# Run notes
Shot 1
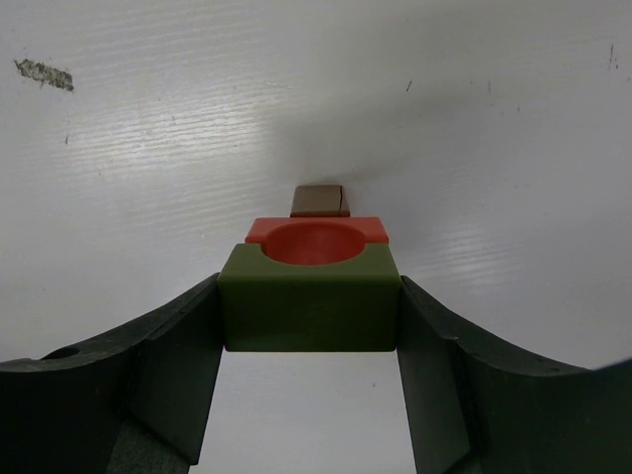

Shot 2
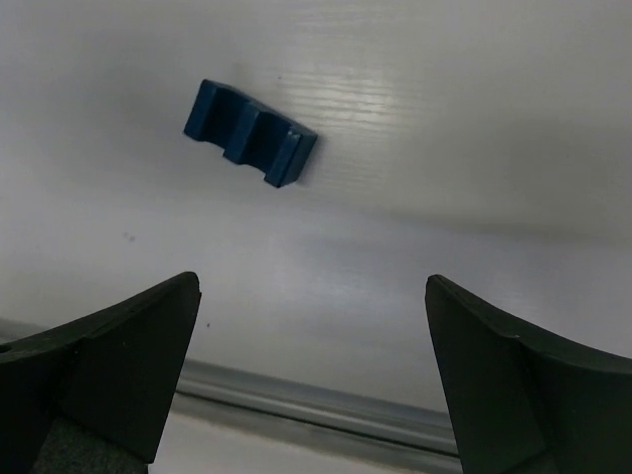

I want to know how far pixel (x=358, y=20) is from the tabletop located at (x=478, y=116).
Approx. 3.0 inches.

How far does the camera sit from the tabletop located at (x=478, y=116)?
Approx. 7.6 inches.

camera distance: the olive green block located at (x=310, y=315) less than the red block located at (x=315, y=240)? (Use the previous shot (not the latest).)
Yes.

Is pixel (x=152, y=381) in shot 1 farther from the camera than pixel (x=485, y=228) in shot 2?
No.

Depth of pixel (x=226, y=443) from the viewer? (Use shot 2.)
Approx. 10.8 inches.

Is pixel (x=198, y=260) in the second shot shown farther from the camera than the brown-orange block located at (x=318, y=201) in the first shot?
Yes.

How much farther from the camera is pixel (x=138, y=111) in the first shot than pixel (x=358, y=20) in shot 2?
1.3 inches.

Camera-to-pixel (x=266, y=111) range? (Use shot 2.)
Approx. 7.8 inches.

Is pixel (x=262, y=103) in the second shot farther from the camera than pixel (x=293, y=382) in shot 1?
No.

